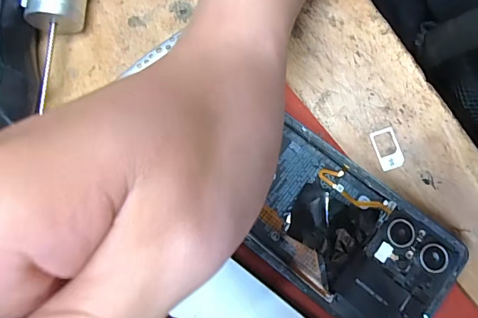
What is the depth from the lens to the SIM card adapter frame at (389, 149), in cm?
25.5
